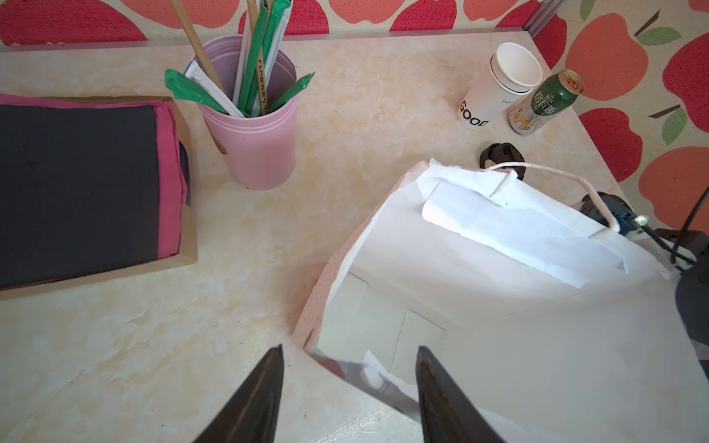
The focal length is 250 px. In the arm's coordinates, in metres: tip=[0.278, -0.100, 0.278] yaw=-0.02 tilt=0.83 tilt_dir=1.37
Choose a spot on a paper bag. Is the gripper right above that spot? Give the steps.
Paper bag: pixel (466, 231)
Going straight down, the gripper lands at: (338, 352)
Gap right in the image ≈ 0.105 m
Gap up in the image ≈ 0.070 m
Image right, in the arm's axes = (cos(yaw), sin(yaw)) = (cos(-0.02), sin(-0.02)) = (1.000, -0.020)
Image up, in the arm's axes = (-sin(yaw), cos(yaw)) = (0.020, 1.000)
Move = gap right × image right + gap up × image up = 0.105 × (1.000, -0.020) + 0.070 × (0.020, 1.000) = (0.106, 0.068) m
New position = tip + move = (0.278, -0.100) + (0.106, 0.068) = (0.384, -0.032) m
Distance to move = √(0.106² + 0.068²) = 0.126 m
Lined up (within 0.02 m)? 0.126 ≥ 0.02, so no
